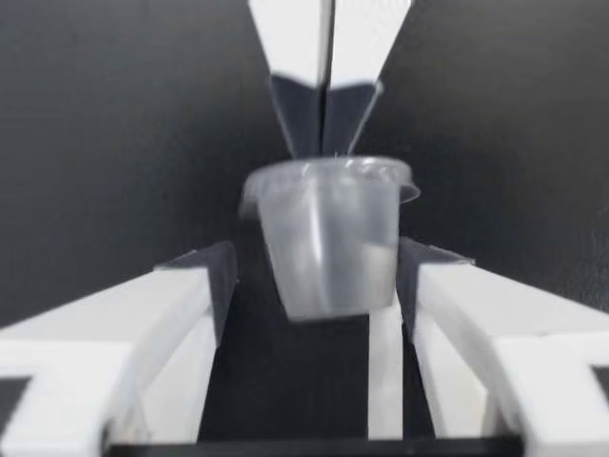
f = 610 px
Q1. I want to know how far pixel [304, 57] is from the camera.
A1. 12.6 cm

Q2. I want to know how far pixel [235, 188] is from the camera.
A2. 16.9 cm

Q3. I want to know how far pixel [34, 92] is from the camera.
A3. 18.3 cm

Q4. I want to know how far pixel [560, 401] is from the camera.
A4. 5.8 cm

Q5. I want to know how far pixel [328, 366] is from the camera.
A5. 14.8 cm

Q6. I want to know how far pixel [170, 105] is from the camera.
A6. 18.1 cm

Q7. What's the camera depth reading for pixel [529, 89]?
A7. 18.2 cm

